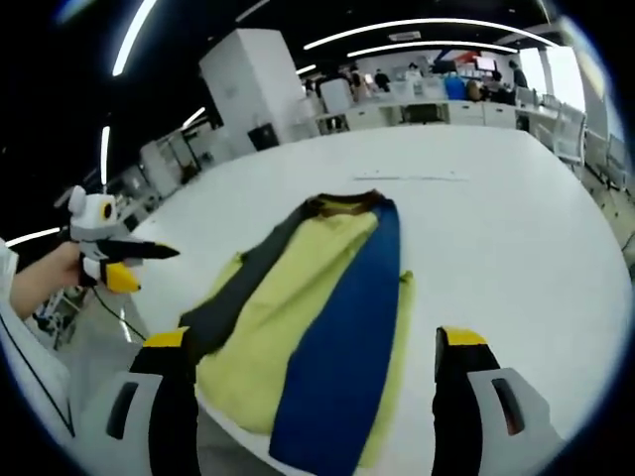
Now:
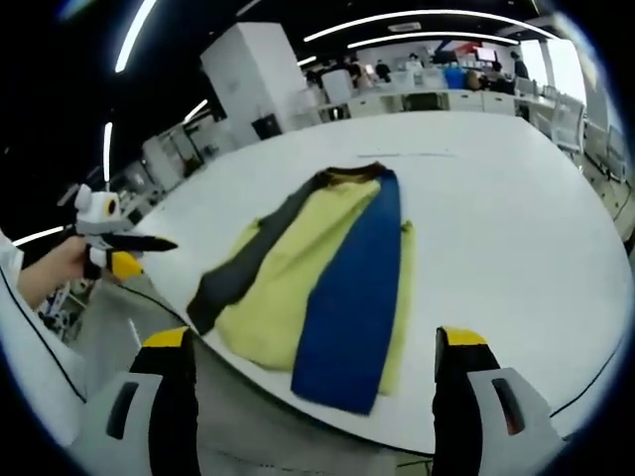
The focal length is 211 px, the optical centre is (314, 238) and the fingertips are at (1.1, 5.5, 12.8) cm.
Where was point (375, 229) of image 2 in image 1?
[370, 276]
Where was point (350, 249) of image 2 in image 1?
[341, 299]
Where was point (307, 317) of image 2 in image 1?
[287, 380]
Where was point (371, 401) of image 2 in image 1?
[350, 473]
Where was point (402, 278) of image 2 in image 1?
[396, 339]
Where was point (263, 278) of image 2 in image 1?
[243, 327]
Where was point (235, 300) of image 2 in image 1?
[214, 350]
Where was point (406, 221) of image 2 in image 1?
[405, 271]
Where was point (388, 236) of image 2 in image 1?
[384, 285]
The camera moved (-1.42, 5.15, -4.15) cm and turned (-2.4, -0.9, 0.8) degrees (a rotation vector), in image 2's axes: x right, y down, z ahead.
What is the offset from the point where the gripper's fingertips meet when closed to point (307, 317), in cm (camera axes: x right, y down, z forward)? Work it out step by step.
Same point in image 1: (287, 380)
Lens distortion: too large to triangulate
Depth by eye ~ 23.1 cm
Right of the camera ~ -0.8 cm
Down from the camera ~ 9.2 cm
Offset = (right, down, depth) - fingertips = (-0.8, 9.2, 23.1) - (1.1, 5.5, 12.8) = (-1.9, 3.7, 10.3) cm
Between the fingers? no
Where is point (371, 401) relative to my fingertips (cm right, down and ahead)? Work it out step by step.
Same point in image 1: (350, 473)
Lens distortion: too large to triangulate
Depth by eye ~ 14.2 cm
Right of the camera ~ 5.2 cm
Down from the camera ~ 14.6 cm
Offset = (right, down, depth) - fingertips = (5.2, 14.6, 14.2) - (1.1, 5.5, 12.8) = (4.1, 9.1, 1.4) cm
Between the fingers? no
